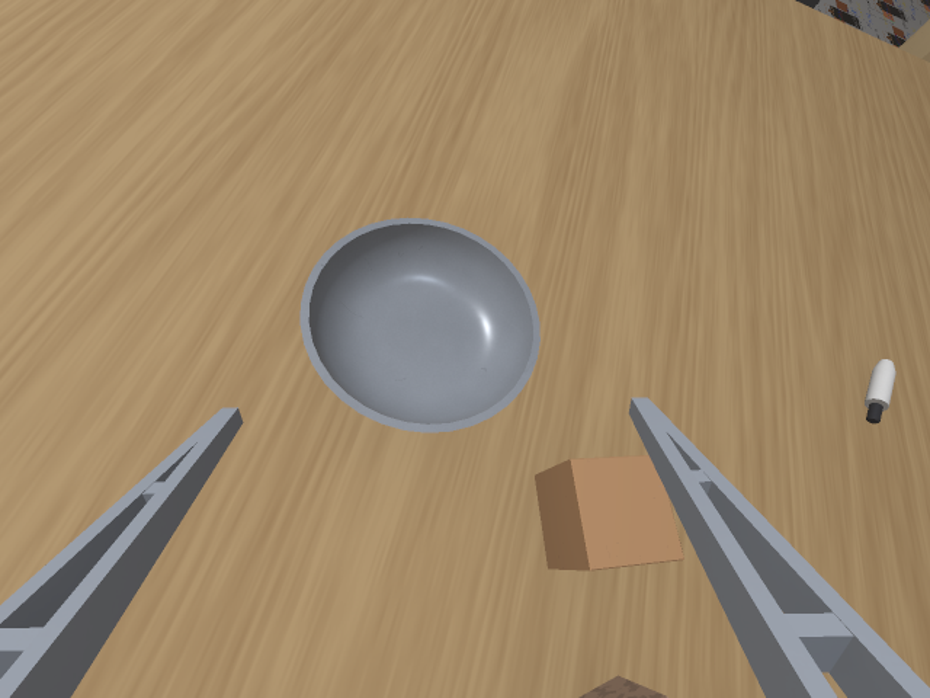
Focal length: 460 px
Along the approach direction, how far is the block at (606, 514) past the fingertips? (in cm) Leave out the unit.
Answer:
0.6
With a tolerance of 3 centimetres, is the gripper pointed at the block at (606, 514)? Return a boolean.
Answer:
False
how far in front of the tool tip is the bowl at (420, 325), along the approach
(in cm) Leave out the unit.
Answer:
7.7
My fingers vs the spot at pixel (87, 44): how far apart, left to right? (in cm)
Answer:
left 17.2
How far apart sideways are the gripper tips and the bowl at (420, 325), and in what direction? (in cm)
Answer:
left 1.1
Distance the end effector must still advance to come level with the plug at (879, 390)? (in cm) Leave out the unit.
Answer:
9.7
